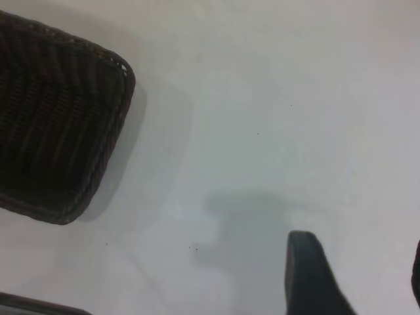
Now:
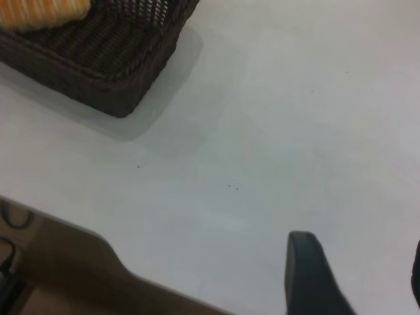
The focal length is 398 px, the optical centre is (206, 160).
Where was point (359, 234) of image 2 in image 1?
hidden
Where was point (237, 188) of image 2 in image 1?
[197, 249]
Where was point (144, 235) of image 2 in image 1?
[124, 305]
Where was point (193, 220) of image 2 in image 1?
[163, 285]
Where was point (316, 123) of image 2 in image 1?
[263, 170]
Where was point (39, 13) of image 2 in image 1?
out of view
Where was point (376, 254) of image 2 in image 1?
hidden
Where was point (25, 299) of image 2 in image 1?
hidden
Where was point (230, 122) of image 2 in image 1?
[184, 182]
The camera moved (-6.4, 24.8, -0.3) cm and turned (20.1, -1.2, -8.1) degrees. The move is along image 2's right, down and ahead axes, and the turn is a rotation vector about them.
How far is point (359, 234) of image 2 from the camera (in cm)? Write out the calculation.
In image 1: hidden, so can't triangulate
Depth ≈ 43.1 cm
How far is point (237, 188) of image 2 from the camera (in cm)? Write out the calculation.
In image 1: (197, 249)
Lens distortion: small
Without the rotation = (197, 249) rotated by (-20.1, 1.2, 8.1) degrees = (179, 413)
Disparity in y = 413 − 188 = 225 px
Pixels from centre = 413 − 160 = 253 px
Depth = (focal length × move down − pixels from centre × move ahead) / disparity = (398 × 24.8 − 253 × (-0.3)) / 225 = (9870.4 − (-75.9)) / 225 = 9946.3 / 225 = 44.2 cm
